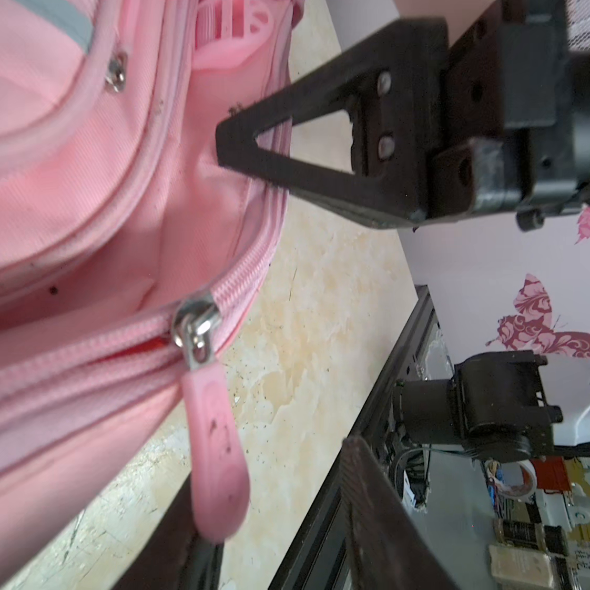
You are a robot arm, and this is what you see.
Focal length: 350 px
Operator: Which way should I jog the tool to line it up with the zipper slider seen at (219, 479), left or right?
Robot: Left
